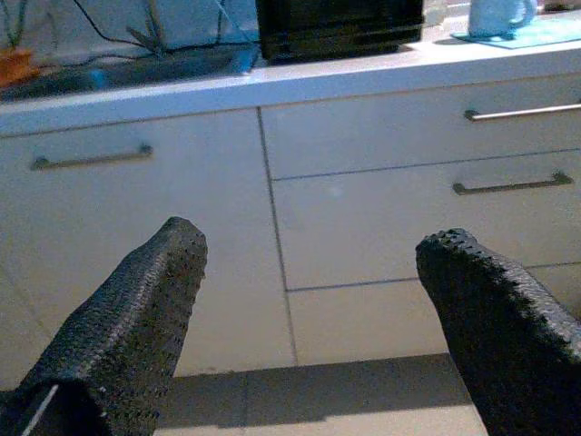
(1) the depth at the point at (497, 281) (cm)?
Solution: 7.2 centimeters or so.
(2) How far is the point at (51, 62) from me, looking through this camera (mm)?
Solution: 1006 millimeters or so.
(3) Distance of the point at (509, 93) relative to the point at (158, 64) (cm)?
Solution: Approximately 76.8 centimeters.
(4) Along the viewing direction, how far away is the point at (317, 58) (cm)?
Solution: Close to 67.7 centimeters.
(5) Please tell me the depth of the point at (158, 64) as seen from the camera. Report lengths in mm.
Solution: About 899 millimeters from the camera.
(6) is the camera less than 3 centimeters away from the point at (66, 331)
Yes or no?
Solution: no
